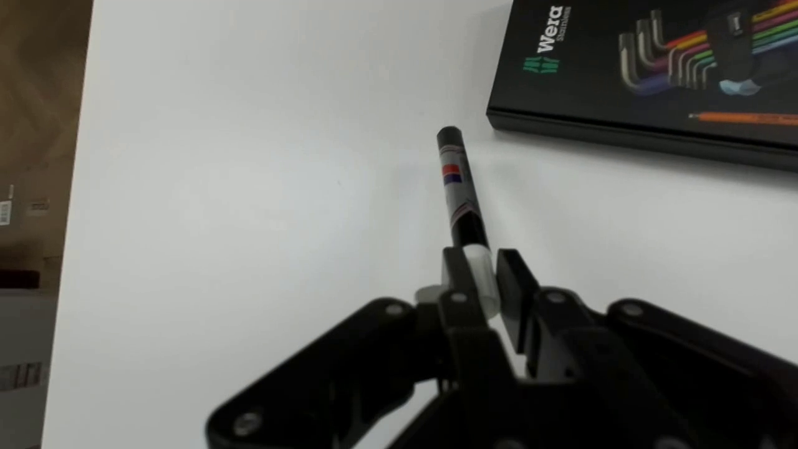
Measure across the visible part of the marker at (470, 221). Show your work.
Actual size ≈ 1.5 cm
Opposite edges: (450, 226), (482, 219)
Size in pixels = sqrt((482 - 450)^2 + (226 - 219)^2) = 33 px
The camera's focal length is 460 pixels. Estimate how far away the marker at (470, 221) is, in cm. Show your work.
Distance = focal length * actual size / size in pixels = 460 * 1.5 / 33 = 20.9 cm
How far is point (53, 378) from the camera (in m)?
0.420
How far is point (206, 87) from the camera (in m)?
0.407
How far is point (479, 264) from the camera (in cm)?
17.6
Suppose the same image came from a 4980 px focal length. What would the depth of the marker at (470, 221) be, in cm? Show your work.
Distance = focal length * actual size / size in pixels = 4980 * 1.5 / 33 = 226.4 cm
